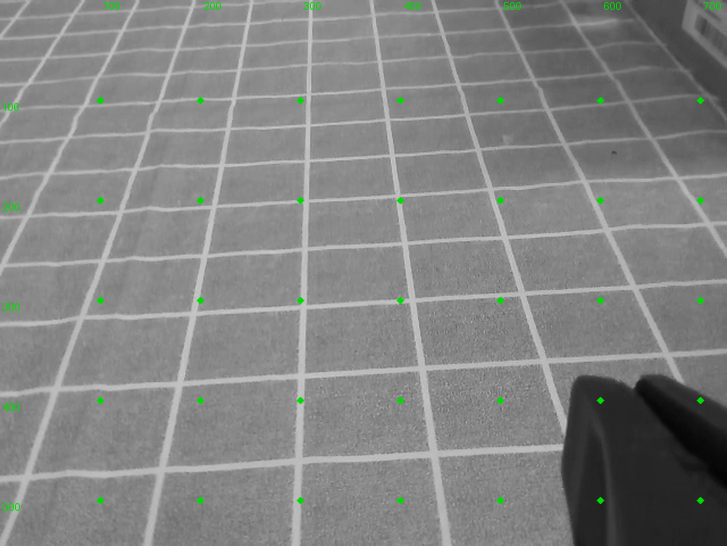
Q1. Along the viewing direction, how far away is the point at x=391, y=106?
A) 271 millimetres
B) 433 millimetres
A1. B

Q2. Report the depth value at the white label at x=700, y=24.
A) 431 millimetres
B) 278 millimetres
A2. A

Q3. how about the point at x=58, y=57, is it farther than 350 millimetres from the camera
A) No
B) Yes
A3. B

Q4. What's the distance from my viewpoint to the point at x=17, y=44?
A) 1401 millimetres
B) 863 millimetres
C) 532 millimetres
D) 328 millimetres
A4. C

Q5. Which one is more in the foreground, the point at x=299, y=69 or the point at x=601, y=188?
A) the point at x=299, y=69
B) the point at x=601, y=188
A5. B

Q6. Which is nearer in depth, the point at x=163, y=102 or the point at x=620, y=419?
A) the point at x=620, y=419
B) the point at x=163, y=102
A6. A

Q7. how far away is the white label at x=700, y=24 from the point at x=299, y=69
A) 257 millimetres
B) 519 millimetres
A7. A

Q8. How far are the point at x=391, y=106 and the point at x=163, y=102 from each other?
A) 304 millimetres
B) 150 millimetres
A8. B

